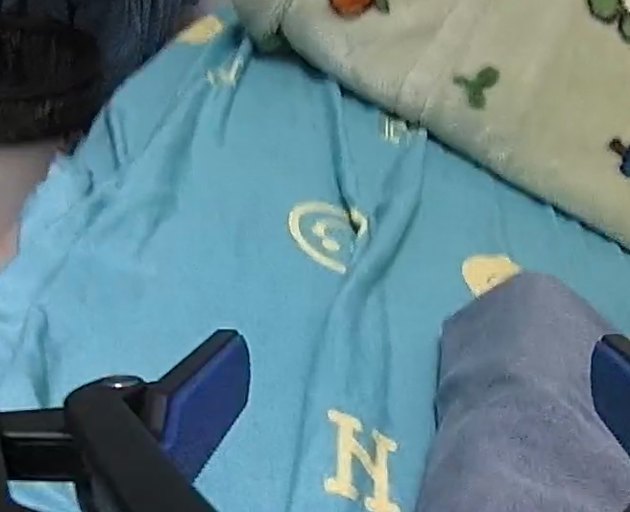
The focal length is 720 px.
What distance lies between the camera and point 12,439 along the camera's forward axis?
9.8cm

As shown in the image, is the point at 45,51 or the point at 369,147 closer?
the point at 369,147

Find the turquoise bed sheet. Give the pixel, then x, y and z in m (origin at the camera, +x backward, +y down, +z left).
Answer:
(212, 213), at (-0.435, -0.025, 0.063)

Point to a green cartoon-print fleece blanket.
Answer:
(529, 21)

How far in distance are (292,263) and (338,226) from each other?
5.9cm

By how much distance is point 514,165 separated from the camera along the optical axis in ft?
1.836

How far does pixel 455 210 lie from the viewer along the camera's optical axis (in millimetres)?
522

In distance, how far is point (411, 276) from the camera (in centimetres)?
44.0

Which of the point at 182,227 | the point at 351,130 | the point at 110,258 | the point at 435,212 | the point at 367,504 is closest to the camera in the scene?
the point at 367,504

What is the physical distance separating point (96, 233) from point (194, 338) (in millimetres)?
83

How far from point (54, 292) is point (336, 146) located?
10.50 inches

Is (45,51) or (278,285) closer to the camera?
(278,285)

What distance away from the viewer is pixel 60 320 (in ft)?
1.068

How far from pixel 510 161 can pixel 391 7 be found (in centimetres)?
17.0

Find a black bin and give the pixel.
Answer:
(12, 78)

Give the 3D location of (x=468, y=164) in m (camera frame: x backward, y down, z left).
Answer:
(-0.574, -0.075, -0.125)

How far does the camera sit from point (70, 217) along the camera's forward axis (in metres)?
0.380

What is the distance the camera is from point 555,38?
57.8cm

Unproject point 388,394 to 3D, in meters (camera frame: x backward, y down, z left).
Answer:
(-0.356, 0.070, -0.036)

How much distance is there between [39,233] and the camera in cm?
36.9
